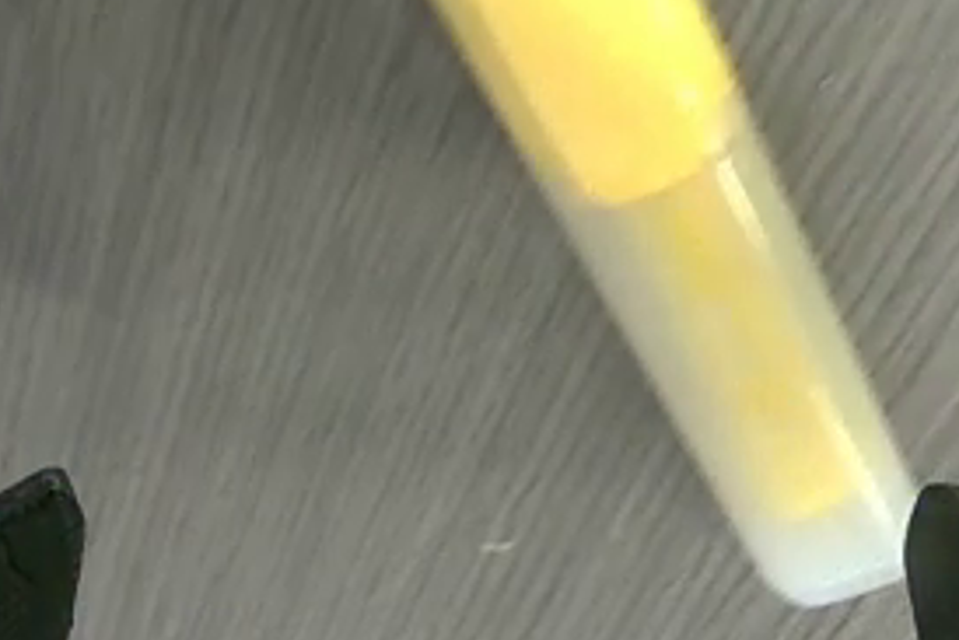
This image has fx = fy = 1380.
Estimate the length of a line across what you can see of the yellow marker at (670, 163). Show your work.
True size ≈ 2.2 cm
Edge pixels: (557, 215), (752, 127)
Size in the image = √((752 − 557)² + (215 − 127)²) = 214 px
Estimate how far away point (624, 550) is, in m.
0.196
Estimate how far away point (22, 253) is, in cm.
16.3
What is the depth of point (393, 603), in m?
0.201
